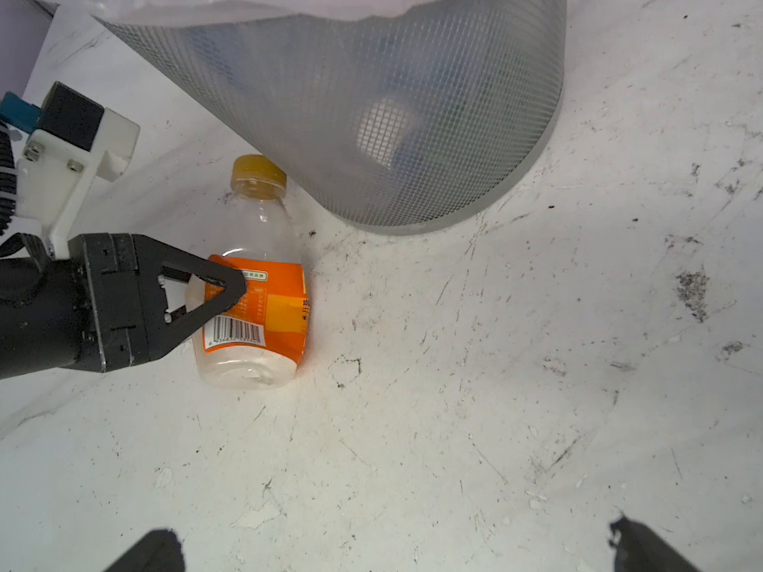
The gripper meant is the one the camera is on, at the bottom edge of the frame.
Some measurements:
The lateral offset of the bottle from the gripper fingertips is 8.9 centimetres to the left.
Along the gripper's pointing direction, the bottle lies ahead of the fingertips by 19.4 centimetres.
